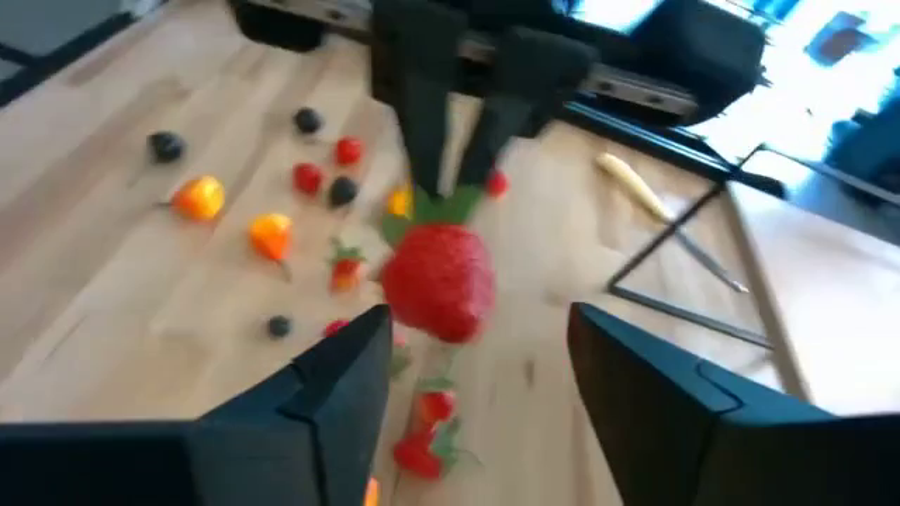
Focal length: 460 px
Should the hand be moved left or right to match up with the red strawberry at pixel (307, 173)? The red strawberry at pixel (307, 173)? left.
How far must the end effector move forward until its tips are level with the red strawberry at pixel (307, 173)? I'd say 28.2 centimeters.
